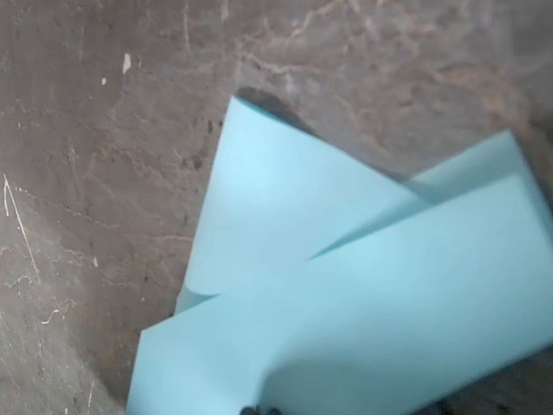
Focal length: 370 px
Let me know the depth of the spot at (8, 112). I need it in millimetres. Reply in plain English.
Its depth is about 197 mm.
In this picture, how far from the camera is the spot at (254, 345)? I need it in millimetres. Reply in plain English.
The camera is 92 mm from the spot at (254, 345).
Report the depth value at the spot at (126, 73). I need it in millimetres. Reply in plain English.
Somewhere near 120 mm.
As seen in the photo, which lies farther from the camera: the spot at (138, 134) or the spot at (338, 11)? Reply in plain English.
That would be the spot at (138, 134).
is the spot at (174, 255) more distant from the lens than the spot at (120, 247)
no
